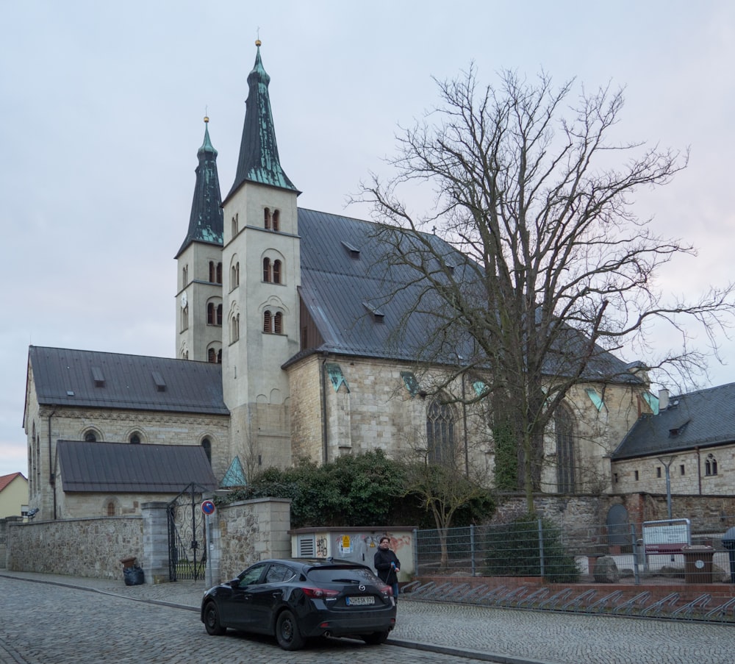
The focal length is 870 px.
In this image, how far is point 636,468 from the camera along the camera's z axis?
44.2 metres

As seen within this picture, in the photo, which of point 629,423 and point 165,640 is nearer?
point 165,640

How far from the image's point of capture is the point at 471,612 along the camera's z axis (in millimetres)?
15703

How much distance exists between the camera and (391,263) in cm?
2653

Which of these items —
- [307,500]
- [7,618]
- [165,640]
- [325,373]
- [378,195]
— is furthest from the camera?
[325,373]

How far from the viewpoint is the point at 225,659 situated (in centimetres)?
1071

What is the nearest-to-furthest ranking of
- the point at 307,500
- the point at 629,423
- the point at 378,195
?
1. the point at 307,500
2. the point at 378,195
3. the point at 629,423

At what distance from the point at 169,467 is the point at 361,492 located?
1760cm

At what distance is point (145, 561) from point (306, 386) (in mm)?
16751

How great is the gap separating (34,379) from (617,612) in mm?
33208

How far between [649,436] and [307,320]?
18.4 metres

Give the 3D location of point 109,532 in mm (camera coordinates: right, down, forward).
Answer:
(-8134, 6336, 27625)

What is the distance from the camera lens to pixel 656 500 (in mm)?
32875

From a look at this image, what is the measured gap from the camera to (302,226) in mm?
47500

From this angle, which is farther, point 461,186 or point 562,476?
point 562,476

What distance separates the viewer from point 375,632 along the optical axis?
12.0 metres

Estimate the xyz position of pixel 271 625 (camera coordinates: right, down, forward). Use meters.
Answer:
(-1.33, 4.07, 12.14)

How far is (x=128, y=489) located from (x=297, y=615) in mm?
26036

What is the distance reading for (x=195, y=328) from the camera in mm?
50625

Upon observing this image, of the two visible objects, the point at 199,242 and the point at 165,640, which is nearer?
the point at 165,640

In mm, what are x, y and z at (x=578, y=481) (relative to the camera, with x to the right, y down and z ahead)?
(10944, 7728, 45312)

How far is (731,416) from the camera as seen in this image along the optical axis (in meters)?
39.7

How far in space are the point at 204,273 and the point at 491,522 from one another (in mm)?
31107
